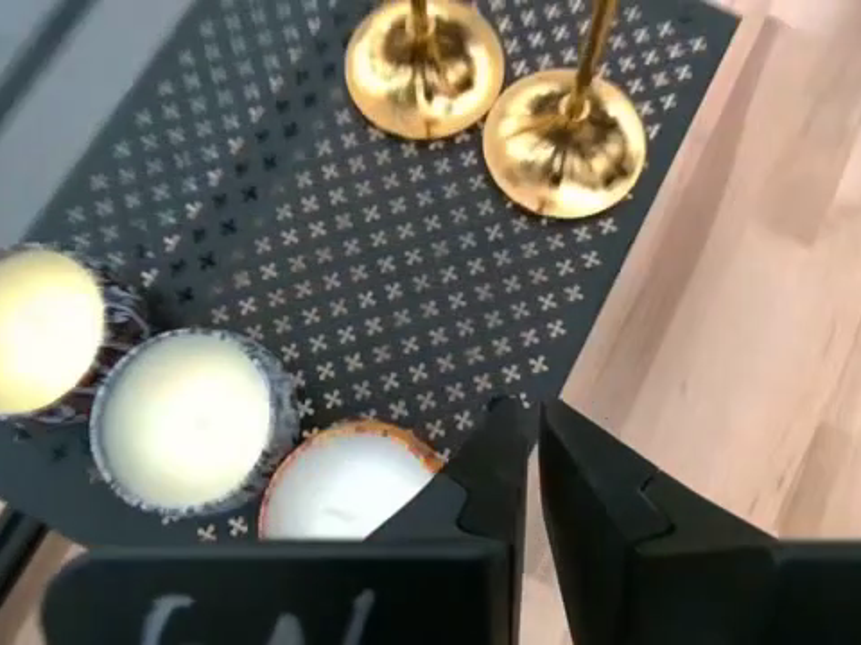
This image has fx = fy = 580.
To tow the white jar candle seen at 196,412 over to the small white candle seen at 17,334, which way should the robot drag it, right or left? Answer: left
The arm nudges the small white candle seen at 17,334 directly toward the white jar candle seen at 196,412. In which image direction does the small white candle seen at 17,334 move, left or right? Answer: right
